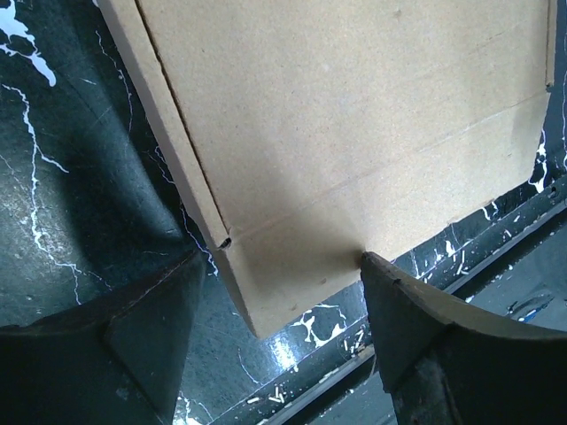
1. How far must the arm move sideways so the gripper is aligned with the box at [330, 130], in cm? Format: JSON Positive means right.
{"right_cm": 1.8}
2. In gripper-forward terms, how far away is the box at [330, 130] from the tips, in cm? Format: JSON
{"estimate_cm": 1.9}
